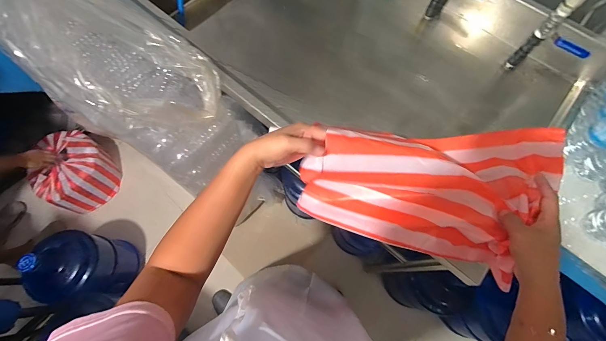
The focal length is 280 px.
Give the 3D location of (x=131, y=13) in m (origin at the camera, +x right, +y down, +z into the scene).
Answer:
(-0.448, -0.408, 0.730)

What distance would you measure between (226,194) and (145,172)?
1.572 m

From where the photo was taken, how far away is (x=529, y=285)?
36.3cm

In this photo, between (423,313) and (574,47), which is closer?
(574,47)

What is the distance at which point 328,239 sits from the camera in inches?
59.95

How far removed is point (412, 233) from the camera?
17.46 inches

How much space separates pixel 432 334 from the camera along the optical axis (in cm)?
126.8

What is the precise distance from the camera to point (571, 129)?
0.673 metres

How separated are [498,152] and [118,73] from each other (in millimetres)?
908

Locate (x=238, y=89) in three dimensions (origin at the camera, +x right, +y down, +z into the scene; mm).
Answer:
(-165, -208, 719)

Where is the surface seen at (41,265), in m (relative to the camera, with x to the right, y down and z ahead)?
(-0.949, 0.345, 1.015)

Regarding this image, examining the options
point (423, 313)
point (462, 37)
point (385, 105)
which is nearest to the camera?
point (462, 37)

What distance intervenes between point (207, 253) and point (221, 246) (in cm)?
2.6

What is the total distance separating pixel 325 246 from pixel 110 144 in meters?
1.319

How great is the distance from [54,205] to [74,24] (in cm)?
96.7

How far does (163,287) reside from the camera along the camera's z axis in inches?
14.20

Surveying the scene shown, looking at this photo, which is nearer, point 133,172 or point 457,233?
point 457,233

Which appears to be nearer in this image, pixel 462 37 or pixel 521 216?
pixel 521 216

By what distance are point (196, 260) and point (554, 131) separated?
58.8 cm

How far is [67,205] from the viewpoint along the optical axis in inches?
53.93

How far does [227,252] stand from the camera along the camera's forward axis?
1525 millimetres

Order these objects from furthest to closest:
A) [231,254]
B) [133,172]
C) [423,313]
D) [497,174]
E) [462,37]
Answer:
[133,172] → [231,254] → [423,313] → [462,37] → [497,174]

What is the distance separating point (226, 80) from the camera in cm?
70.3
